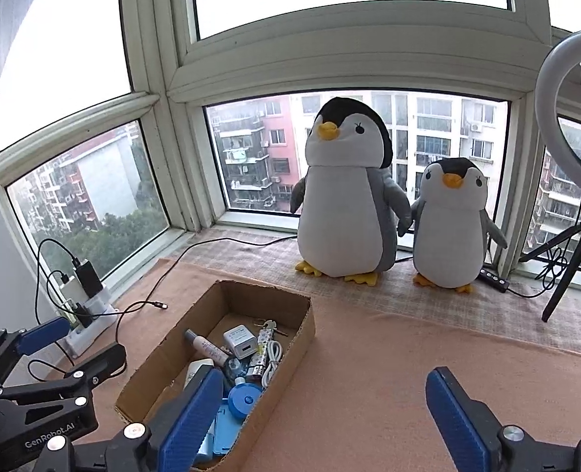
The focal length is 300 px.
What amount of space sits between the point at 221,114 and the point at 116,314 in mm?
496

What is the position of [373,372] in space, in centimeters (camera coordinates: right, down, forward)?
(10.5, 17.2, 34.8)

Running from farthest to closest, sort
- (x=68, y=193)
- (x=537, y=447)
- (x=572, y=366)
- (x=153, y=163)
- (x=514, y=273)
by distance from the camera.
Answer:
1. (x=153, y=163)
2. (x=68, y=193)
3. (x=514, y=273)
4. (x=572, y=366)
5. (x=537, y=447)

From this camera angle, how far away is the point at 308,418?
1.008ft

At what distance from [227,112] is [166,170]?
0.663ft

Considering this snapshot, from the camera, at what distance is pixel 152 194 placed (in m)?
0.72

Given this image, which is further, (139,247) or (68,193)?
(139,247)

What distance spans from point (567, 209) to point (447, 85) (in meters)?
0.30

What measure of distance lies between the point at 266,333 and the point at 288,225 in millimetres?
326

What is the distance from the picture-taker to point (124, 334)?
1.592ft

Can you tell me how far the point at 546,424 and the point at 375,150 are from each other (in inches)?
17.81

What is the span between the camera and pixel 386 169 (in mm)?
468

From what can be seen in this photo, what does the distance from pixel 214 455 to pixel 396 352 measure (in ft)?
0.88

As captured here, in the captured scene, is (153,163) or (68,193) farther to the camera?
(153,163)

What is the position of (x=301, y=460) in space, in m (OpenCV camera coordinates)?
(0.006, 0.238, 0.262)

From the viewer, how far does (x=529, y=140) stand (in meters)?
0.33

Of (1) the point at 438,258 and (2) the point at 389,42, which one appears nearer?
(2) the point at 389,42

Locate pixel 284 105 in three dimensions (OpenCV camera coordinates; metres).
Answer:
(-0.017, -0.273, 0.593)

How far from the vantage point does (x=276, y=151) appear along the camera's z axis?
0.66 m

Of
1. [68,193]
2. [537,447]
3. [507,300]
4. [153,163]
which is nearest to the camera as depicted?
[537,447]

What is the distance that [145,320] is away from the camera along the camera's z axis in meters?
0.51

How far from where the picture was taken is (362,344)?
391 mm

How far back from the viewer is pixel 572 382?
244 mm
